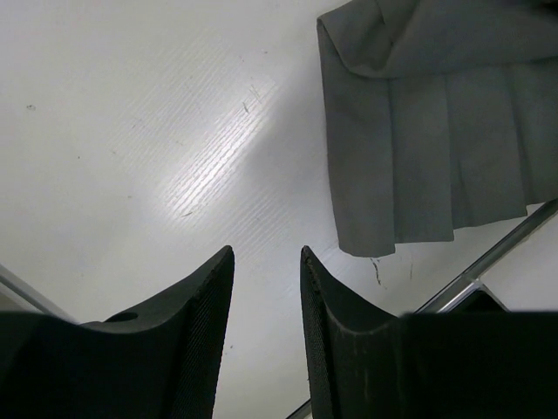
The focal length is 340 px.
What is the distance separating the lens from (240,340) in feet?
1.226

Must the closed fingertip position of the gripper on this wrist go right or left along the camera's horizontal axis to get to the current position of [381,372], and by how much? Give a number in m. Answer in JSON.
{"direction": "right", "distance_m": 0.018}

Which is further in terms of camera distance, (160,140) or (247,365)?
(247,365)

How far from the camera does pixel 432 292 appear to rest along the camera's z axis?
1.176 ft

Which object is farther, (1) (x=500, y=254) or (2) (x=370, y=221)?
(1) (x=500, y=254)

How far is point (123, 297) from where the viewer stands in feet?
1.178

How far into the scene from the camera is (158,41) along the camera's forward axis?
11.50 inches

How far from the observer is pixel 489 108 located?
30.0 cm

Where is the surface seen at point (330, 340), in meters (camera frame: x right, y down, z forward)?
(0.008, 0.020, 0.054)

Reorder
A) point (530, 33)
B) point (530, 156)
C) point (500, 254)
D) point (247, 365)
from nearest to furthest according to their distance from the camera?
point (530, 33) → point (530, 156) → point (500, 254) → point (247, 365)

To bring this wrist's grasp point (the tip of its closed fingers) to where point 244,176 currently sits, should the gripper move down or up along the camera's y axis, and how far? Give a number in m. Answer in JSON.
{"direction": "up", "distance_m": 0.051}

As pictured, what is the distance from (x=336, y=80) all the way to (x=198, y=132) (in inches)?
5.18

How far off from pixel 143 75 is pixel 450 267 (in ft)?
1.143

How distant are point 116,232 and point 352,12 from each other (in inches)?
11.62

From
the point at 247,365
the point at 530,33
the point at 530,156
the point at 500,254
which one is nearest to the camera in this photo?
the point at 530,33

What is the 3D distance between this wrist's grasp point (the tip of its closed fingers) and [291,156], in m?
0.184

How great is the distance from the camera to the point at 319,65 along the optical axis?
0.298 meters

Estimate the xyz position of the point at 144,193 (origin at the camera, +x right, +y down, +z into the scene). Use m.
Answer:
(-0.130, -0.019, 0.329)

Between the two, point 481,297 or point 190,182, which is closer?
point 190,182

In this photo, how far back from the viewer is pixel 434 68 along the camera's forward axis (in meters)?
0.289

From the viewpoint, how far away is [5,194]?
1.078 feet

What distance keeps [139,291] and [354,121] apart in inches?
10.78

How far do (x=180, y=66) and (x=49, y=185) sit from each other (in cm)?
17.1

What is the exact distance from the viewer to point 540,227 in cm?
33.4

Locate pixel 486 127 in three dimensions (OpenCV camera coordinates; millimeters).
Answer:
(186, -76, 304)

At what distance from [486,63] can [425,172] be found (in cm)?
10.3

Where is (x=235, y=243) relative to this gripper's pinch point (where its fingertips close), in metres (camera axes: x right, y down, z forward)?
(-0.037, 0.014, 0.194)
